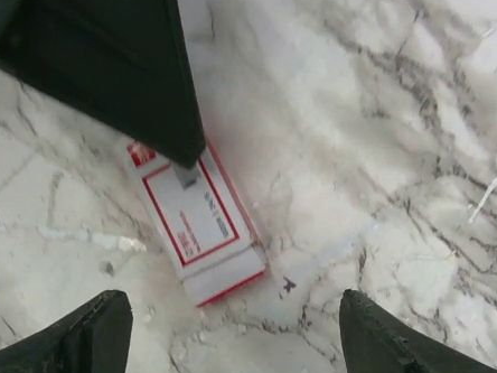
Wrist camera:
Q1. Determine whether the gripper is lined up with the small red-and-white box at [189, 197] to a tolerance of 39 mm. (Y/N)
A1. Y

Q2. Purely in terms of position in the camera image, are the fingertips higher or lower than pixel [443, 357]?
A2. higher

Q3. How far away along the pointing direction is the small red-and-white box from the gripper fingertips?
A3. 64 mm

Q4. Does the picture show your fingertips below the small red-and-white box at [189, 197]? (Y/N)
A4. Y

